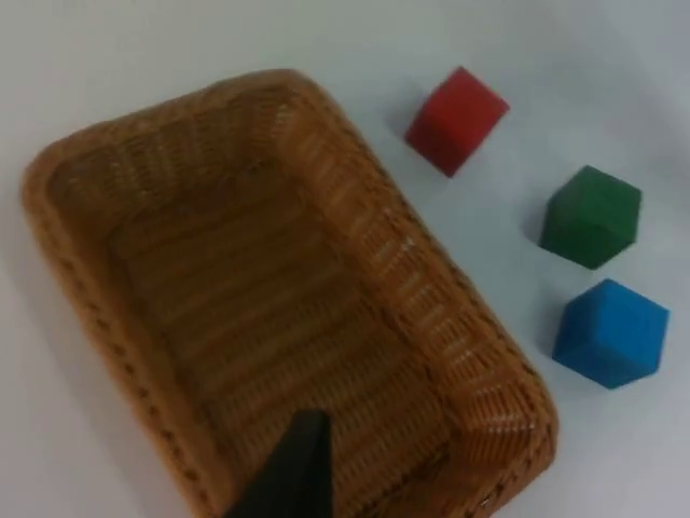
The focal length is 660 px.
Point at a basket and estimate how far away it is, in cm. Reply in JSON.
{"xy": [65, 216], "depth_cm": 36.3}
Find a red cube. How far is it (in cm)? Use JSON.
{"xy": [455, 120], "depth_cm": 48.0}
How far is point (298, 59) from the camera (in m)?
0.527
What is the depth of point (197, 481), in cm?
31.6
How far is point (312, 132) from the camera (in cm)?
43.2
